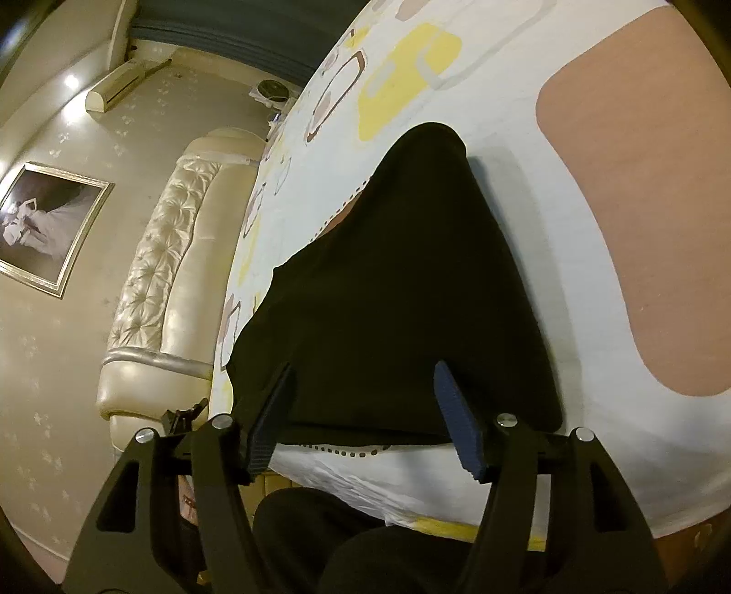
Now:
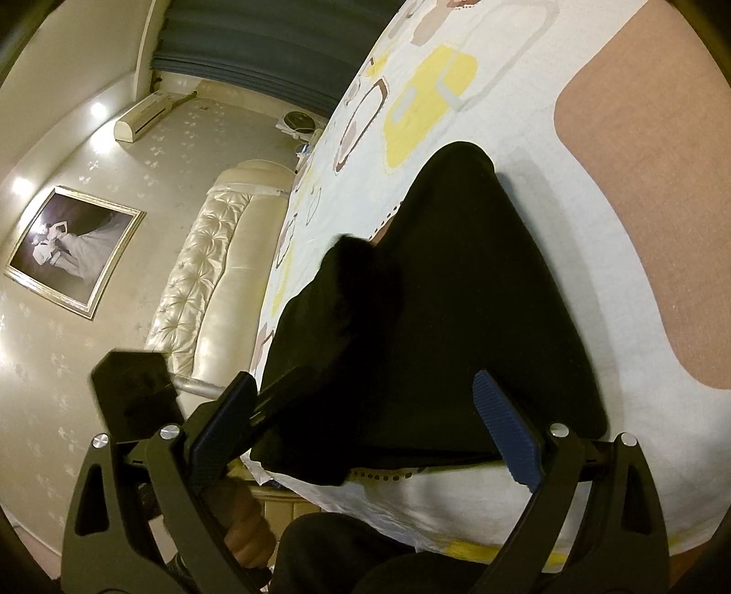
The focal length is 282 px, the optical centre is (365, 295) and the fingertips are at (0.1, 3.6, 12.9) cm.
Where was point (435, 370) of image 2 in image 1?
[397, 354]
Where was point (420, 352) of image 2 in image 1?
[383, 336]
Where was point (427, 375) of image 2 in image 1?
[390, 359]
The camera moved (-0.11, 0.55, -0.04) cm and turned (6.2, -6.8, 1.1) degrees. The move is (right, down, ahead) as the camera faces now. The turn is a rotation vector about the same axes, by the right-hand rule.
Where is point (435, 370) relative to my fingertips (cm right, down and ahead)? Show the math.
Match in image 1: (397, 354)
Lens distortion: too large to triangulate
Depth ≈ 14.1 cm
Right of the camera ≈ 3.7 cm
Down from the camera ≈ 3.9 cm
Offset = (right, down, depth) - fingertips = (3.7, 3.9, 14.1) - (0.1, 3.6, 12.9) = (3.6, 0.3, 1.2) cm
Between the fingers? maybe
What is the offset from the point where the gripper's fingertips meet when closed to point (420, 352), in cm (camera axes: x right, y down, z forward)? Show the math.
Match in image 1: (383, 336)
Lens distortion: too large to triangulate
Depth ≈ 15.2 cm
Right of the camera = (x - centre x) · depth / focal length = (420 - 365) · 15.2 / 282 = 3.0 cm
Down from the camera = (y - centre y) · depth / focal length = (352 - 295) · 15.2 / 282 = 3.1 cm
Offset = (right, down, depth) - fingertips = (3.0, 3.1, 15.2) - (0.1, 3.6, 12.9) = (2.9, -0.5, 2.3) cm
Between the fingers? no
